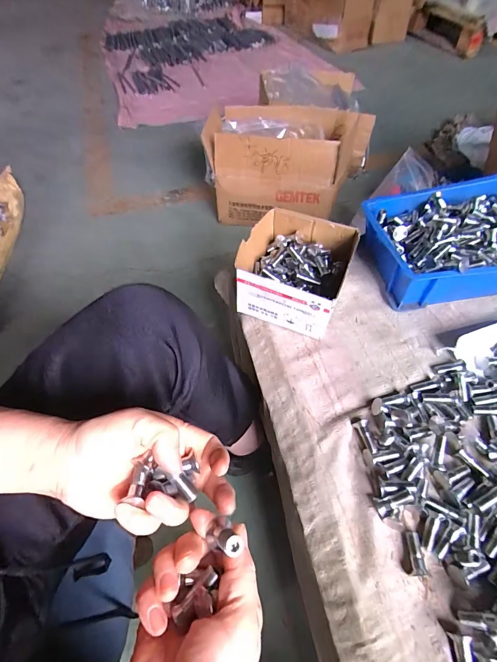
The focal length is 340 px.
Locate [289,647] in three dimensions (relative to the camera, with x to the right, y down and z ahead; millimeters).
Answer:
(61, 477, 510)

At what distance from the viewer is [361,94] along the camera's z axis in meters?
1.854

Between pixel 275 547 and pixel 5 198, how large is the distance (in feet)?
4.515

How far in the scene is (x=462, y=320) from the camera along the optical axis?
48.5 centimetres

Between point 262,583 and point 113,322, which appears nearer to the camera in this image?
point 113,322

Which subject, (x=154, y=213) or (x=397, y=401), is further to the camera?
(x=154, y=213)

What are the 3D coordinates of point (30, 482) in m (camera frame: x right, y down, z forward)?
(-0.151, 0.106, 0.235)

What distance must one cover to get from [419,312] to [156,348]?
380mm

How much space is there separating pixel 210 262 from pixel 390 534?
0.790 meters

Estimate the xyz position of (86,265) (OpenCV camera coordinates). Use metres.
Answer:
(-0.510, -0.208, 1.069)

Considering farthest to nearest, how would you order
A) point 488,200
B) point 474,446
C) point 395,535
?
point 488,200 → point 474,446 → point 395,535

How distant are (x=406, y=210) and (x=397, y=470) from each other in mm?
396

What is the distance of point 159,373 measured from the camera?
34.1cm

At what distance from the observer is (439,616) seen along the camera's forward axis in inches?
11.39

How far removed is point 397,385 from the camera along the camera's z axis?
0.420 meters

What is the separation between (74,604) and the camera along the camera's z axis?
39.5cm

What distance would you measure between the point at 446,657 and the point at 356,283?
1.385 feet

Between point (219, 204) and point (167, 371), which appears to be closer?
point (167, 371)

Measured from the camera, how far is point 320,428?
386mm

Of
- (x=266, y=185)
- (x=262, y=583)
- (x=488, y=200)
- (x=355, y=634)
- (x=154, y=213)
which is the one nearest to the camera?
(x=355, y=634)

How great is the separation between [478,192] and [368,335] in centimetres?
29.5

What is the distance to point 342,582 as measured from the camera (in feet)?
1.011

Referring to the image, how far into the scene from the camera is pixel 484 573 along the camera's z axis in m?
0.306
